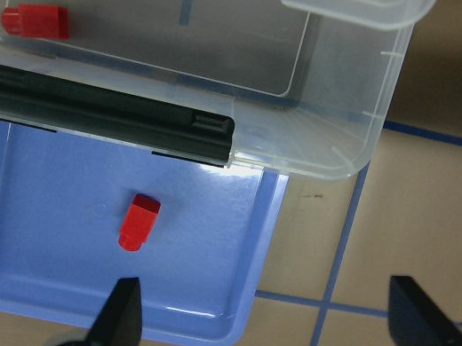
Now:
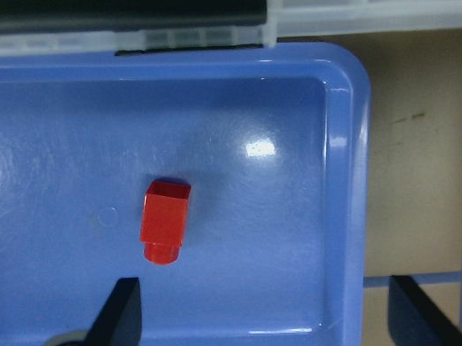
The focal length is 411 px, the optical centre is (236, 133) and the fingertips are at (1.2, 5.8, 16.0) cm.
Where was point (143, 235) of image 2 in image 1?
[121, 229]
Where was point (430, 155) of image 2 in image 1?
[319, 223]
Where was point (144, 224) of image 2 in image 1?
[124, 222]
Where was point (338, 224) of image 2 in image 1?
[249, 253]
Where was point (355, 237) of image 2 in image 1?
[257, 264]
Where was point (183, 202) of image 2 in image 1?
[154, 215]
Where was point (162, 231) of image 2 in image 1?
[134, 230]
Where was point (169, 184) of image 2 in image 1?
[147, 200]
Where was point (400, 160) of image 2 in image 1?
[300, 220]
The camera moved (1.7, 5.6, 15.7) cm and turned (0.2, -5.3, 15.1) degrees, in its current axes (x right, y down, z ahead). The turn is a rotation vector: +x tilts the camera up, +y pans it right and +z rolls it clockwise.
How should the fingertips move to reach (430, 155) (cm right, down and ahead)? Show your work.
In image 1: (319, 223)
Lens distortion: small
Corrected for the turn = (319, 223) rotated by (-0.2, 5.3, -15.1) degrees = (381, 196)
Shift in x = 381 - 430 = -49 px
Pixels from centre = 381 - 236 = 145 px
Depth = (focal length * move right - pixels from centre * move ahead) / shift = (411 * 1.7 - 145 * 15.7) / (-49) = (698.7 - 2276.5) / (-49) = -1577.8 / (-49) = 32.2 cm
Right of the camera = (x - centre x) * depth / focal length = (430 - 236) * 32.2 / 411 = 15.2 cm
Down from the camera = (y - centre y) * depth / focal length = (155 - 133) * 32.2 / 411 = 1.7 cm
From the fingertips = (right, down, depth) - fingertips = (15.2, 1.7, 32.2) - (1.2, 5.8, 16.0) = (14.0, -4.1, 16.2) cm
Is that point where the fingertips would close? no
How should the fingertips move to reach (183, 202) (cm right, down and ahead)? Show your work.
In image 1: (154, 215)
Lens distortion: small, but the shift is too small to rely on once the turn is undone
Estimated depth ~ 29.7 cm
Right of the camera = (x - centre x) * depth / focal length = (183 - 236) * 29.7 / 411 = -3.8 cm
Down from the camera = (y - centre y) * depth / focal length = (202 - 133) * 29.7 / 411 = 5.0 cm
From the fingertips = (right, down, depth) - fingertips = (-3.8, 5.0, 29.7) - (1.2, 5.8, 16.0) = (-5.0, -0.8, 13.7) cm
Is that point where the fingertips would close? no
